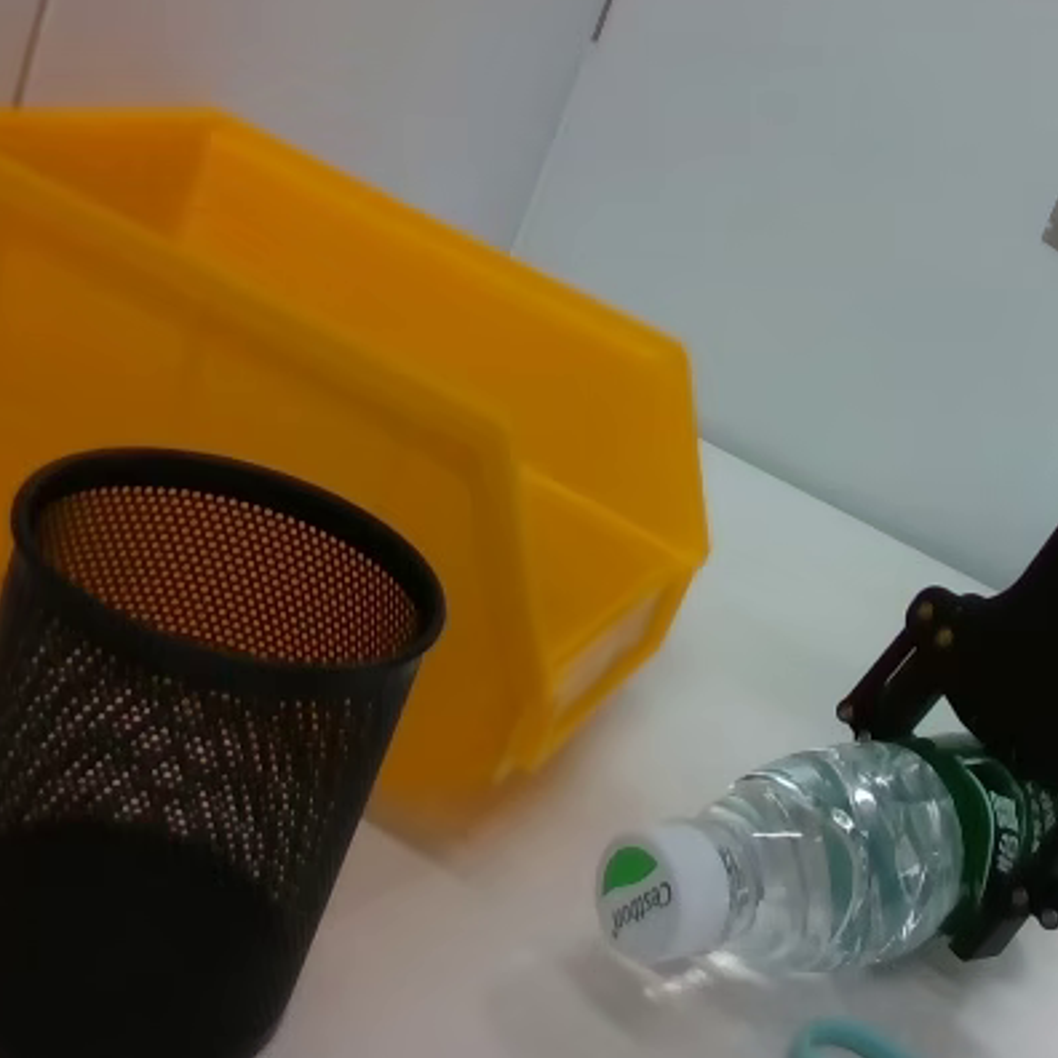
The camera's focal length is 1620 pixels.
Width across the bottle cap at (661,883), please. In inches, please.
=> 1.2 inches
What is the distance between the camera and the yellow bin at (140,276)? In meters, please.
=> 0.414 meters
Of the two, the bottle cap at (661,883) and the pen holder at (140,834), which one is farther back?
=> the bottle cap
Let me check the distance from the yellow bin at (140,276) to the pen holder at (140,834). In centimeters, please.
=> 16.8 centimeters
